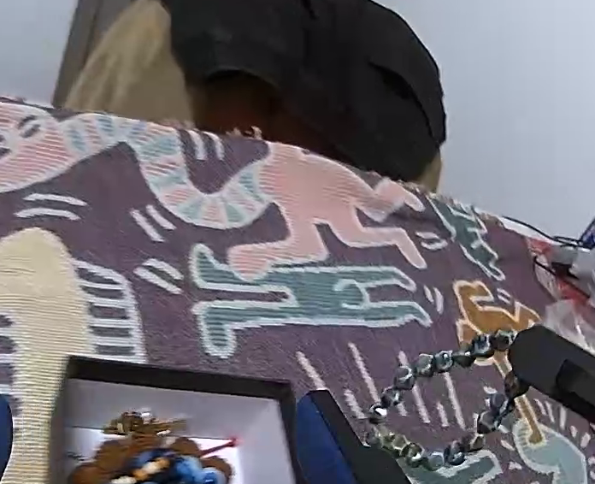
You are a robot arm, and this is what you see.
Question: please estimate depth for the spot at pixel 423,15
[inches]
Answer: 57.0 inches

Question: What depth does the camera see the patterned blanket near 61,197 at in inches?
Answer: 13.4 inches

Question: Would the spot at pixel 444,44 be farther from the viewpoint than the spot at pixel 247,45? (Y/N)
Answer: Y

Question: Estimate the distance from the camera to the spot at pixel 235,175. [inches]
Answer: 17.7 inches

Question: Need to know the nearer one: the spot at pixel 427,166 or the spot at pixel 236,50.
Answer: the spot at pixel 236,50

Question: At what distance from the camera does the spot at pixel 179,331 appear in inches?
Answer: 12.0 inches

Question: What is the Euclidean distance between the spot at pixel 423,15 and the patterned blanket near 61,197 in inches?
Answer: 55.0 inches

